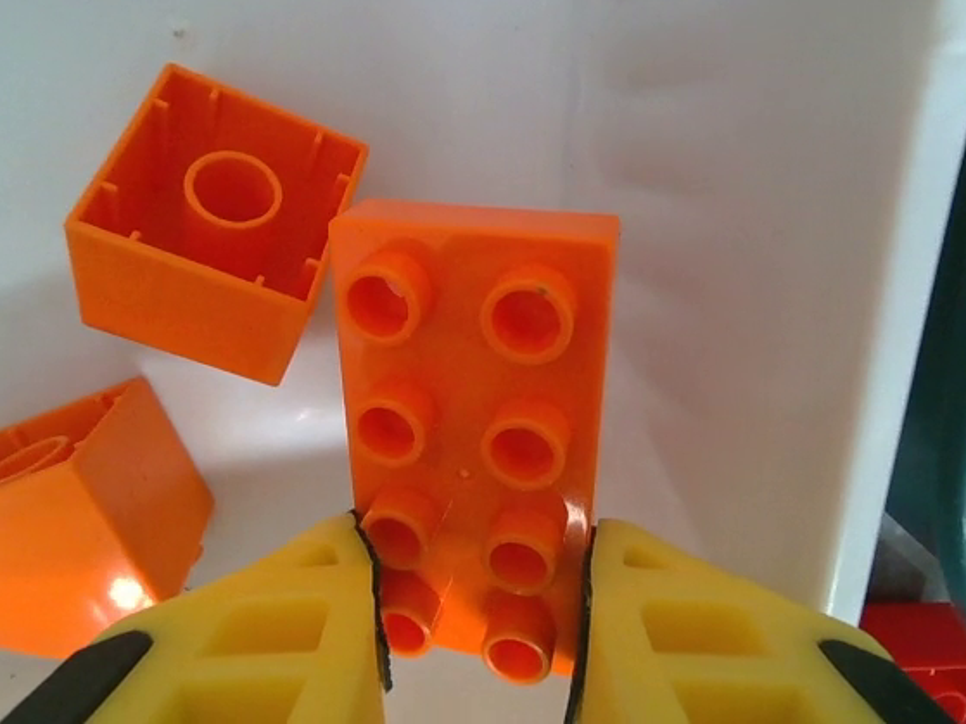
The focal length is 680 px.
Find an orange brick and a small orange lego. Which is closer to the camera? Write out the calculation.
Orange brick: pixel (474, 310), depth ≈ 7.1 cm
Small orange lego: pixel (68, 520), depth ≈ 9.1 cm
Depths: 7.1 < 9.1
Closer: orange brick
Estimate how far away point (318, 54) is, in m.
0.109
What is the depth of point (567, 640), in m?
0.072
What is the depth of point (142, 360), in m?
0.118
